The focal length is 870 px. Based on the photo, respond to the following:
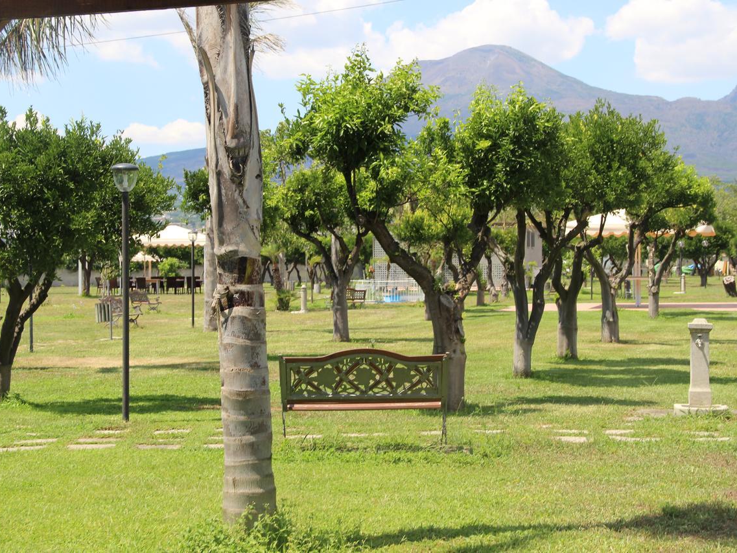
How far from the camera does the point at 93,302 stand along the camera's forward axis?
131ft

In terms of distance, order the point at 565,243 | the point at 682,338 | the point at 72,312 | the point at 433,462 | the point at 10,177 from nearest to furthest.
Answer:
the point at 433,462 → the point at 10,177 → the point at 565,243 → the point at 682,338 → the point at 72,312

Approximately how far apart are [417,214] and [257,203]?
25.5 metres

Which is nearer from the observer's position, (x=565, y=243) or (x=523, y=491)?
(x=523, y=491)

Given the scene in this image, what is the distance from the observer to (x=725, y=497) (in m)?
6.01

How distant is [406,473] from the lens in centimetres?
700

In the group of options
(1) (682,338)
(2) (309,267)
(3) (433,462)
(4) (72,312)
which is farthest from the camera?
(2) (309,267)

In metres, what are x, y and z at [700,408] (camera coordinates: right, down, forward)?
(3.80, 1.51, 9.88)

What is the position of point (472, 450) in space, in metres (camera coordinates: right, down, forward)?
(0.94, 1.57, 7.82)

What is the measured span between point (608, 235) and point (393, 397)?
15.5 m

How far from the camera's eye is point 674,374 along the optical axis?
15.1 m

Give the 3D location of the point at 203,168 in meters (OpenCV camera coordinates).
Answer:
(-4.16, -2.72, 21.87)

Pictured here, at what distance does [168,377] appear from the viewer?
14.9m

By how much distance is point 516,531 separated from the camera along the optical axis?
201 inches

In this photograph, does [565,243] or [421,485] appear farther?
[565,243]

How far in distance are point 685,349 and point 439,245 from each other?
1560cm

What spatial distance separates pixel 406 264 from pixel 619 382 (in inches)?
204

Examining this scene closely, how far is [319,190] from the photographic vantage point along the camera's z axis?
21196mm

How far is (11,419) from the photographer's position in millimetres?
10398

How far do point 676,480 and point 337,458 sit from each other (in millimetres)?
2860

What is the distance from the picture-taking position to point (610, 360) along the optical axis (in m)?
17.7

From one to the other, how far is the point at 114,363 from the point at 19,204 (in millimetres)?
6945

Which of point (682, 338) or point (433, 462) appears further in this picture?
point (682, 338)
